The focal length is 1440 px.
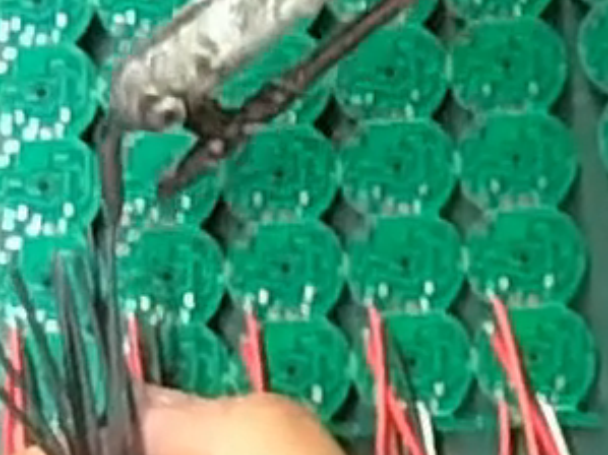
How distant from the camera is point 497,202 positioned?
267mm

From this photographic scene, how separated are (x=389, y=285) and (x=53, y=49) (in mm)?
76

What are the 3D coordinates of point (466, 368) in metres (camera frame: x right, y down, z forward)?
(0.029, 0.025, 0.261)

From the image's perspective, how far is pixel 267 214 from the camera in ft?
0.868

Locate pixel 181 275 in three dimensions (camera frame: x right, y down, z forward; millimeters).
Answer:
(-22, 9, 261)

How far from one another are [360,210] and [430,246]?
0.014 metres

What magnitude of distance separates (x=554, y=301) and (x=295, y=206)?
50 millimetres

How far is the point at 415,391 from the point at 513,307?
2.4 centimetres

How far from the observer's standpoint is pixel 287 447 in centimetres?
21.9

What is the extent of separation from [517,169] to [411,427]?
0.170ft

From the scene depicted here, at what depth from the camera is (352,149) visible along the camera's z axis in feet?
0.877

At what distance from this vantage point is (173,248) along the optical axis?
0.859 ft

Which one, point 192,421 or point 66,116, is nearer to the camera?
point 192,421

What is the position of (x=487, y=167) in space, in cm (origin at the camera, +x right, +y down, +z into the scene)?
(3.3, -1.1, 26.8)

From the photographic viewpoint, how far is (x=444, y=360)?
0.261 meters

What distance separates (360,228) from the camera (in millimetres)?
265

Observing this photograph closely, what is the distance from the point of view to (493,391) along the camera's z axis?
0.855 feet

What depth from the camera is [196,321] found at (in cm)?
25.9

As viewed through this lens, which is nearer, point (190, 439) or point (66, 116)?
point (190, 439)
